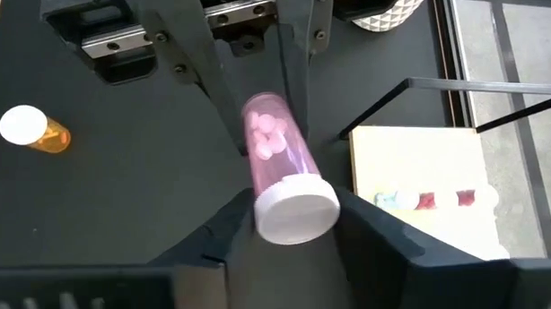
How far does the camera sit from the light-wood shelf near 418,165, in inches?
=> roughly 16.0 inches
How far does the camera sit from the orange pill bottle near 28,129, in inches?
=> roughly 12.9 inches
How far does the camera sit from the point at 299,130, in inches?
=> roughly 4.5 inches
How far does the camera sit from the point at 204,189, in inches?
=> roughly 15.8 inches
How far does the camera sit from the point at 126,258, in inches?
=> roughly 14.6 inches
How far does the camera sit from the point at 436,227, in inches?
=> roughly 15.4 inches
